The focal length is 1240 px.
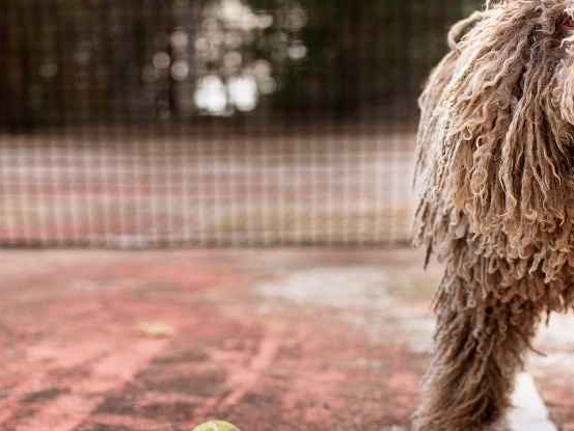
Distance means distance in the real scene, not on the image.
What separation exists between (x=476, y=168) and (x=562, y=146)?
0.88ft

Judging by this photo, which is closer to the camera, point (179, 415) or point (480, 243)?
point (480, 243)

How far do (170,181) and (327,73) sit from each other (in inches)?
211

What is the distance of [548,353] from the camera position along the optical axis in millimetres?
5723

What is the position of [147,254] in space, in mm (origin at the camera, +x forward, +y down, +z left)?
(8790, 273, 968)

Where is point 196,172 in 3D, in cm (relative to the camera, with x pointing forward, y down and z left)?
(1474, -50, 106)

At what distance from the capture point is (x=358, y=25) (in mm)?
19458

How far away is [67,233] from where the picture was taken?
10.1 metres

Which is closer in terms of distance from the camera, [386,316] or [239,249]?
[386,316]

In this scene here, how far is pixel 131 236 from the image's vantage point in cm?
984

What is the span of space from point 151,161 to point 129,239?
630 cm

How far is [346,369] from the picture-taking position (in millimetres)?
5443

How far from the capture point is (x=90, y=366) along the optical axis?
5563 mm

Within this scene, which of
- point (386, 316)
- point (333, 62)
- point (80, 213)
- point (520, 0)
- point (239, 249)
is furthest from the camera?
point (333, 62)

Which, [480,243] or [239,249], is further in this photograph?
[239,249]

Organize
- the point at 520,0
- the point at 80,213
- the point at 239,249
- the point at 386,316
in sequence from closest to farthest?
1. the point at 520,0
2. the point at 386,316
3. the point at 239,249
4. the point at 80,213

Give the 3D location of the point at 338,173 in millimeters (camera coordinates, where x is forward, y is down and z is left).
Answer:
(14553, -486, -609)

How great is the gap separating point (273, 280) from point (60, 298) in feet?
4.22

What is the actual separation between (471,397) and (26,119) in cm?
1467

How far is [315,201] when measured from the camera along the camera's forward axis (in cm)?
1204

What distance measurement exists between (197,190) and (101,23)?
20.2 ft

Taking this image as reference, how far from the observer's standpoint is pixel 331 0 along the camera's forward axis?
19702mm

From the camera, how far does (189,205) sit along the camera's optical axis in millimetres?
11993
